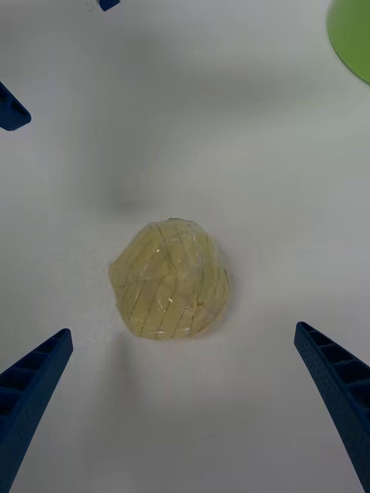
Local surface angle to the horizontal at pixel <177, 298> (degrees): 32
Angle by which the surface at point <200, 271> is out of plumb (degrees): 57
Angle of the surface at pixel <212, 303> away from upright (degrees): 35
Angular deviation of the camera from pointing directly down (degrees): 17
